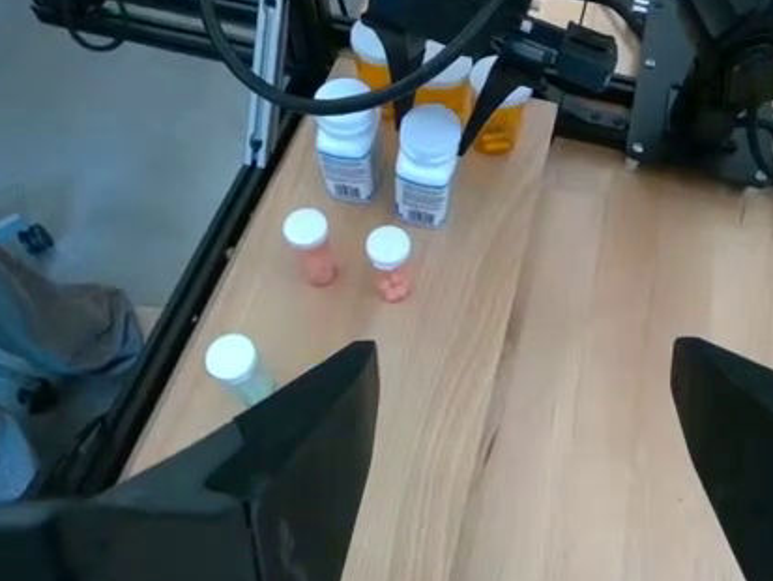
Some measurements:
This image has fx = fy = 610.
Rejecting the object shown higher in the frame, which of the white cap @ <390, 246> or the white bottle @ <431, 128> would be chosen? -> the white cap
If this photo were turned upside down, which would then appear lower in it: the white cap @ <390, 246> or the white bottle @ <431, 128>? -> the white bottle
